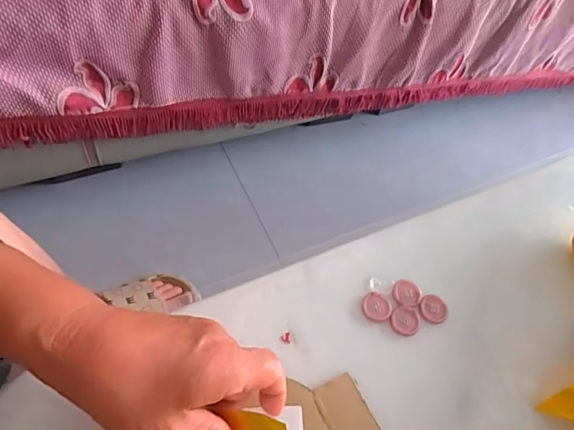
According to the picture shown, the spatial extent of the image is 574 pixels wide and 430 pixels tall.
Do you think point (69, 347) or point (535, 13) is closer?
point (69, 347)

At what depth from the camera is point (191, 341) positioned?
0.239 meters

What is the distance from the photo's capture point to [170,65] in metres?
0.706

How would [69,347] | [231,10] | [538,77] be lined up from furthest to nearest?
1. [538,77]
2. [231,10]
3. [69,347]

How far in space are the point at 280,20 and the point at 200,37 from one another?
128mm

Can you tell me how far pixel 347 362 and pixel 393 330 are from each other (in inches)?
2.04

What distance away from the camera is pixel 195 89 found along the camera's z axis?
753 mm

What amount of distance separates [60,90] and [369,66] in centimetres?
55.2

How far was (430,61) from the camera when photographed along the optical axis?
3.002 ft

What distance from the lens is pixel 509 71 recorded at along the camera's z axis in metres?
1.058

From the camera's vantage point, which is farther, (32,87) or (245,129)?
(245,129)

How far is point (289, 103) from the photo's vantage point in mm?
863

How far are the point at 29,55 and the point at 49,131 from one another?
124mm

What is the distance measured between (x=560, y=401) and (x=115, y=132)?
0.719m

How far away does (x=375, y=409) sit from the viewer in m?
0.322

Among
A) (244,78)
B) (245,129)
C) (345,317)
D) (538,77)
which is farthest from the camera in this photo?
(538,77)

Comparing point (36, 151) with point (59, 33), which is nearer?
point (59, 33)

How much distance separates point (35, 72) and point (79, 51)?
66 mm

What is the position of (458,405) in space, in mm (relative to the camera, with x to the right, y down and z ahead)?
(135, 149, 335)

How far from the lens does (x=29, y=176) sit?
2.701 ft

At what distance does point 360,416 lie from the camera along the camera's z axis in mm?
316

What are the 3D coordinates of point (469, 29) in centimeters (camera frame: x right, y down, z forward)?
(38.1, -38.7, 88.9)

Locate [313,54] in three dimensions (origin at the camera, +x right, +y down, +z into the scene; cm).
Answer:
(4.9, -29.7, 79.9)
